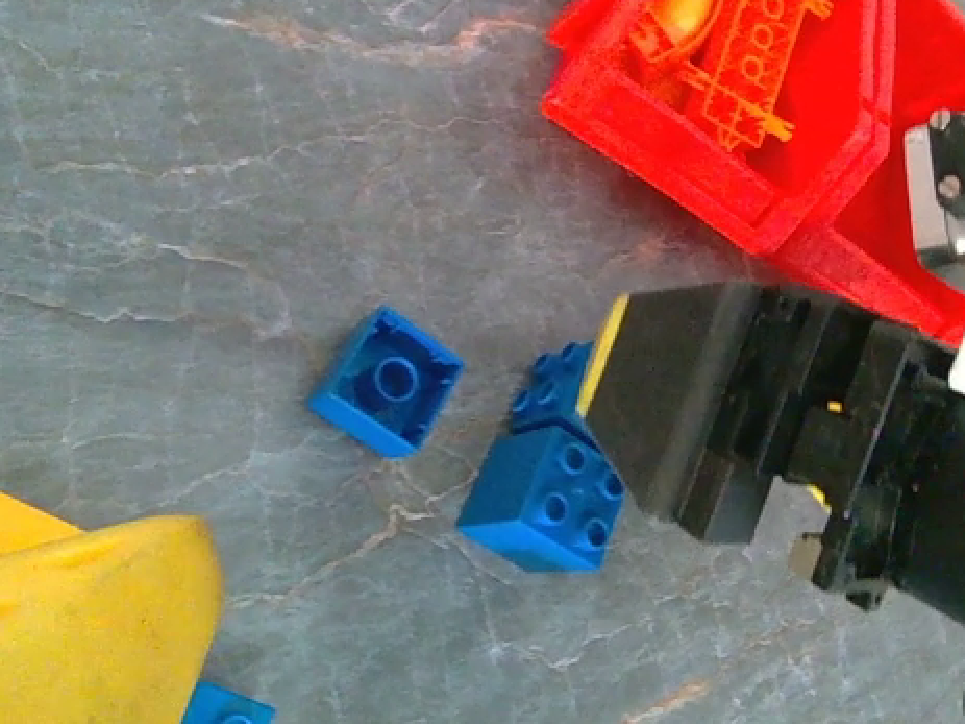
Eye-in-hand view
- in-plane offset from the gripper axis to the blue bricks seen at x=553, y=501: 17 millimeters to the left and 97 millimeters down
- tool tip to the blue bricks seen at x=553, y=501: 150 millimeters
